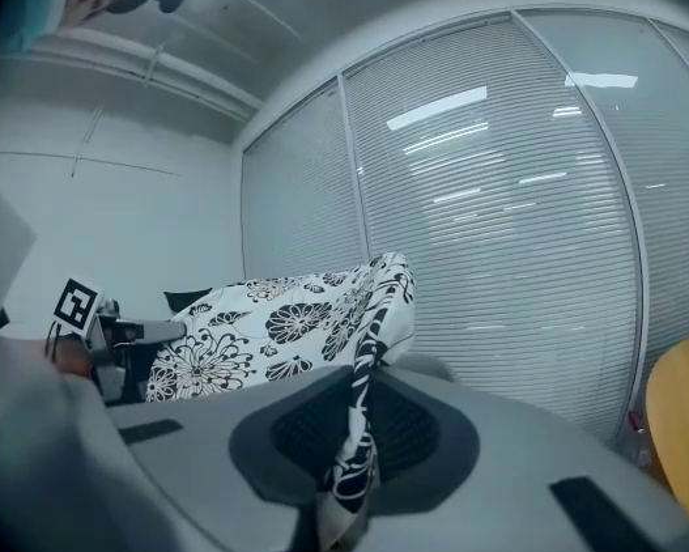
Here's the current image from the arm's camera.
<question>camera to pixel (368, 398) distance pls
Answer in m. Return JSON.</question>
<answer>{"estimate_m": 0.084}</answer>
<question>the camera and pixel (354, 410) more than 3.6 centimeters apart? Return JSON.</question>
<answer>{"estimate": true}</answer>
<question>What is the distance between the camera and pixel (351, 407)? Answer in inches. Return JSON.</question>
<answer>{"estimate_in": 3.3}</answer>
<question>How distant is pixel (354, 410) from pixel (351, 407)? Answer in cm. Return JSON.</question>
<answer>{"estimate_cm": 0.2}</answer>
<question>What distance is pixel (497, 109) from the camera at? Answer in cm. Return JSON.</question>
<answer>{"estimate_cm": 25.5}</answer>
